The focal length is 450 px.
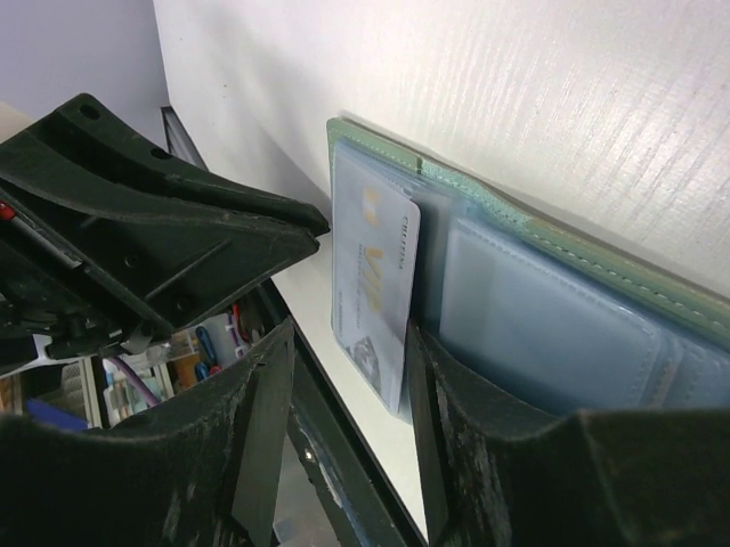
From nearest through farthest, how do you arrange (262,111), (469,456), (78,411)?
(469,456)
(262,111)
(78,411)

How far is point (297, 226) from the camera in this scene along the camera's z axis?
0.189 m

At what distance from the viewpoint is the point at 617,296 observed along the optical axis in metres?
0.089

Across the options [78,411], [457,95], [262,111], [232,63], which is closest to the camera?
[457,95]

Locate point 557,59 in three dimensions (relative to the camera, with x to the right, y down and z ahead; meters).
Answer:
(0.038, -0.043, 0.089)

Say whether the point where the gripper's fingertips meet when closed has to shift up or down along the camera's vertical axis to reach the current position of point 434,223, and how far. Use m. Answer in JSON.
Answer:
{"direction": "up", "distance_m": 0.034}

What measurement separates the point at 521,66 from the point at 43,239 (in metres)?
0.188

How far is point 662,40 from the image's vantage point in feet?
0.238

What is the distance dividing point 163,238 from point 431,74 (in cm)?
12.8

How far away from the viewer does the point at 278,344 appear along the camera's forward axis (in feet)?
0.409

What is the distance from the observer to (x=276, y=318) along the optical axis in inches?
13.79

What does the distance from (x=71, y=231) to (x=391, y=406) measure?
0.468 feet

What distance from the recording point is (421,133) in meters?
0.132

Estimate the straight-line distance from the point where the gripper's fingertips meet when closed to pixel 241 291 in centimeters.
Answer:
7.5

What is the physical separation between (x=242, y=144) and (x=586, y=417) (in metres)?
0.300

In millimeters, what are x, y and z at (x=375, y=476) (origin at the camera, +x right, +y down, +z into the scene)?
(5, 117, 260)

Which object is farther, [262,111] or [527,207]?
[262,111]

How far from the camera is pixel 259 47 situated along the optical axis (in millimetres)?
229

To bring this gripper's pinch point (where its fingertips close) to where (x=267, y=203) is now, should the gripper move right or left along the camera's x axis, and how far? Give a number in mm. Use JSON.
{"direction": "left", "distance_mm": 37}

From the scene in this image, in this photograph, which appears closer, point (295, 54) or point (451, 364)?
point (451, 364)

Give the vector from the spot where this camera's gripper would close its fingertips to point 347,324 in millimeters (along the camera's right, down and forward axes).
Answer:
(-3, 1, 42)

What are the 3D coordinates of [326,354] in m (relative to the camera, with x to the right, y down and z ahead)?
(-0.024, 0.046, 0.261)

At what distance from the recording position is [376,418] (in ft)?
0.720

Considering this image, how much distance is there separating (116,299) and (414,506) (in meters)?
0.167

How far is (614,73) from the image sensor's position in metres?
0.080

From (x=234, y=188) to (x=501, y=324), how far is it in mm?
132
